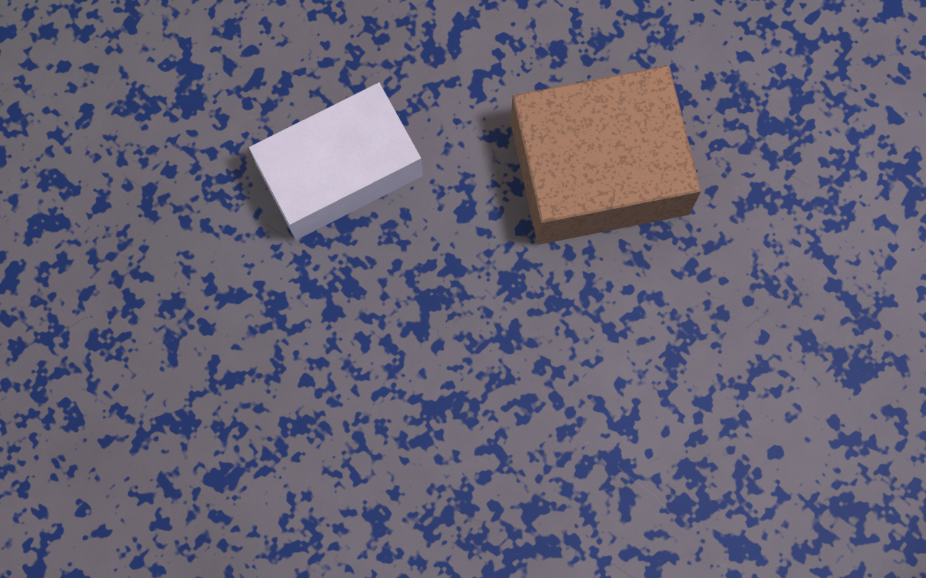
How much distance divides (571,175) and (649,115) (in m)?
0.04

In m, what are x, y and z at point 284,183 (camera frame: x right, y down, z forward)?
(-0.073, -0.044, 0.646)

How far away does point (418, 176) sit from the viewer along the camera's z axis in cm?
66.9

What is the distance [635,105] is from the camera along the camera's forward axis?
0.64 metres

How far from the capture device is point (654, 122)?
64.0 cm

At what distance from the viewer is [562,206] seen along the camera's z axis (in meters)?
0.63

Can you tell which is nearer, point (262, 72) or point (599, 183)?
point (599, 183)

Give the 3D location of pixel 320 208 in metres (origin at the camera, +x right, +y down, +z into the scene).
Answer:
(-0.058, -0.033, 0.643)

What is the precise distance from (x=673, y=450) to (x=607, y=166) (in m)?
0.12

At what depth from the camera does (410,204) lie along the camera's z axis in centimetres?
66.9

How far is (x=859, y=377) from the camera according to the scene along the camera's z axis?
651 millimetres

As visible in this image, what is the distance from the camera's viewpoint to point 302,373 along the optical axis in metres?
0.65

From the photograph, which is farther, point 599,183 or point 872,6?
point 872,6

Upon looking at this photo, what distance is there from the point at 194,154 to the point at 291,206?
0.195 feet

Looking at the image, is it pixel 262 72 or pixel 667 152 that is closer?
pixel 667 152

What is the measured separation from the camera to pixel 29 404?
2.128ft

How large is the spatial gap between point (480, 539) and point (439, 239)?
12.7 centimetres
